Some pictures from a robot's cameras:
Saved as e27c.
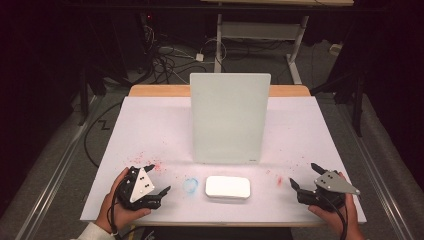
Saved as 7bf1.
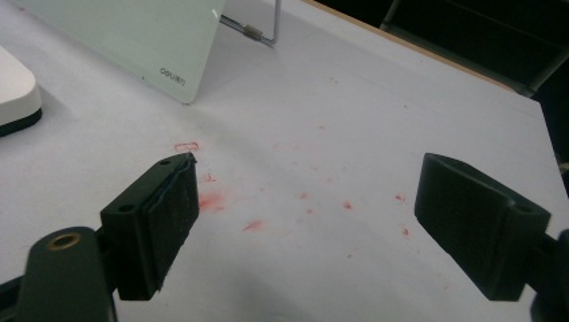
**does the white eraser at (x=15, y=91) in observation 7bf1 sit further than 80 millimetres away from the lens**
yes

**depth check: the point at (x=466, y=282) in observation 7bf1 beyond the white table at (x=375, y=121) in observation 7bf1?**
no

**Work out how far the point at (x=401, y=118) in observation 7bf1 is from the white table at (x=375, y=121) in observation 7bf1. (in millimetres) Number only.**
33

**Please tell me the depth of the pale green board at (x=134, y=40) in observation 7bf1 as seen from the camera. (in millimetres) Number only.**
206

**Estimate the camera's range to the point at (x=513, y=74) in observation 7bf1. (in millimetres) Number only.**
1356

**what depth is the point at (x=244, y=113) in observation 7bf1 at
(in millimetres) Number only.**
214

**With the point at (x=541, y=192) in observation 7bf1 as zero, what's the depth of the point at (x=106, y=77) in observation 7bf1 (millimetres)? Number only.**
-32

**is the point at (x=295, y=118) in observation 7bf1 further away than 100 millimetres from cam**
yes

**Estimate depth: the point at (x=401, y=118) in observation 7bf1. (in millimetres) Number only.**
265

